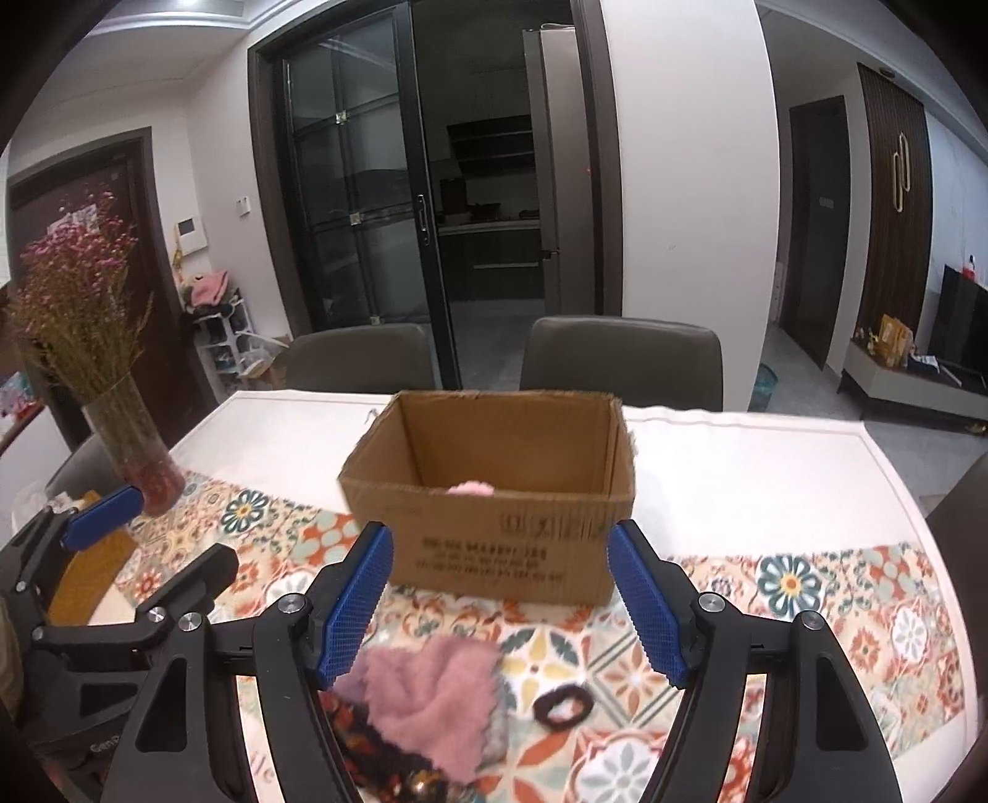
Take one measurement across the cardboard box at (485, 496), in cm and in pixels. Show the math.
Physical span ≈ 20.0 cm
Opposite edges: (482, 596), (489, 393)
Span in the image = √((489 − 482)² + (596 − 393)²) = 203 px
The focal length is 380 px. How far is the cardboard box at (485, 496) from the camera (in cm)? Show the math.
Distance from the camera = focal length × physical span ÷ span in the image = 380 × 20.0 ÷ 203 = 37.4 cm
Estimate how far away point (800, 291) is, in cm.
238.5
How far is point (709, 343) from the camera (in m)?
0.59
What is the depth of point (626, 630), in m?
0.30
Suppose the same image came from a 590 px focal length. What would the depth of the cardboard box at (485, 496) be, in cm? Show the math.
Distance from the camera = focal length × physical span ÷ span in the image = 590 × 20.0 ÷ 203 = 58.1 cm
